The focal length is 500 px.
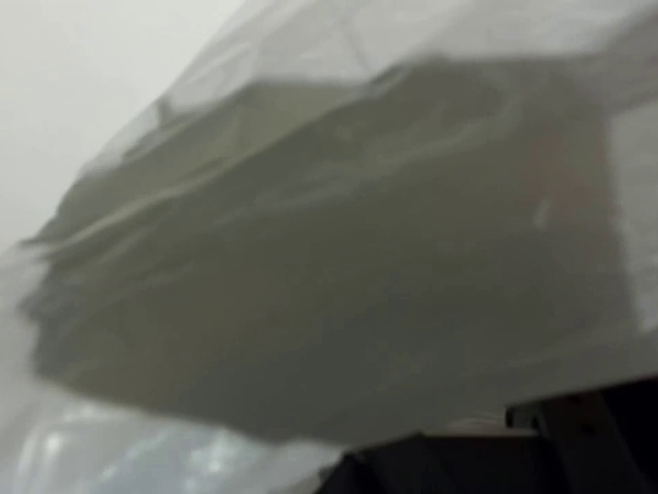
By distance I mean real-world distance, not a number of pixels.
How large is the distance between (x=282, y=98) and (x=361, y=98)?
0.027 m

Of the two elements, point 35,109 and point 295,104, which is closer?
point 295,104

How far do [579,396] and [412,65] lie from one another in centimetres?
11.0

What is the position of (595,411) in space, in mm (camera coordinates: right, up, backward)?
(49, -30, -95)

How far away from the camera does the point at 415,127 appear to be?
0.168 m

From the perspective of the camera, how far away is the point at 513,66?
15.8 cm

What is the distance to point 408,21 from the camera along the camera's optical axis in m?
0.161

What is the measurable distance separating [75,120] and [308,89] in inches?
3.78

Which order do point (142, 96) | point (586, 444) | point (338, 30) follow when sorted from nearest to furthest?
1. point (586, 444)
2. point (338, 30)
3. point (142, 96)

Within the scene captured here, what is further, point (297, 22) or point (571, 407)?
point (297, 22)

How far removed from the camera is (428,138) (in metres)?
0.168

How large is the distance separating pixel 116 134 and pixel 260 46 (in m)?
0.069

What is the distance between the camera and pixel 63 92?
0.626ft

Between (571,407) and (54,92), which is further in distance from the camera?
(54,92)

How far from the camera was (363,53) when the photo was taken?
165mm

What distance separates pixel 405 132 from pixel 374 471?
0.119 meters

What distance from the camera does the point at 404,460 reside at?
0.078 meters

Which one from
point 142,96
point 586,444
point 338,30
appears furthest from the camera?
point 142,96

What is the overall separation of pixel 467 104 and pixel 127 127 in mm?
126

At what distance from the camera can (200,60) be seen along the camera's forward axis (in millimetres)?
179

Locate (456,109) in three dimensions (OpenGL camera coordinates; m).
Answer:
(0.041, 0.044, -0.164)

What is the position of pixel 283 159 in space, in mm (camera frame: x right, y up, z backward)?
(-16, 31, -178)

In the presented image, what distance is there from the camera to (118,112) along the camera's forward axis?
0.626ft
